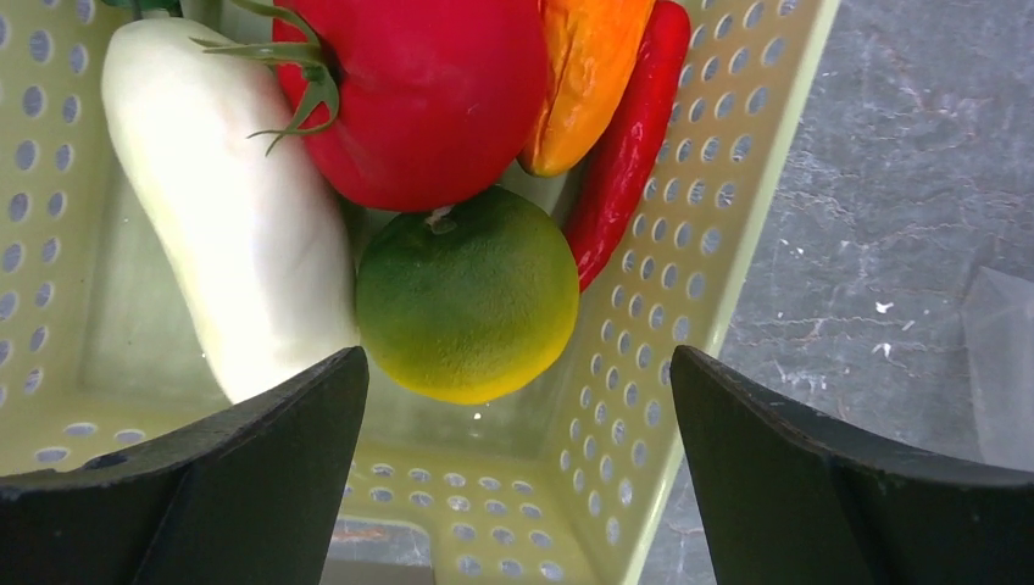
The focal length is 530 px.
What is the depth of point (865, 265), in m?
0.269
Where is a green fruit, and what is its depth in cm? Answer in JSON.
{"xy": [468, 273], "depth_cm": 15.1}
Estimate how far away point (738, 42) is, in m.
0.170
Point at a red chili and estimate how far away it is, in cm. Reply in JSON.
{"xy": [622, 157], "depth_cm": 19.4}
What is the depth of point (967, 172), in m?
0.271
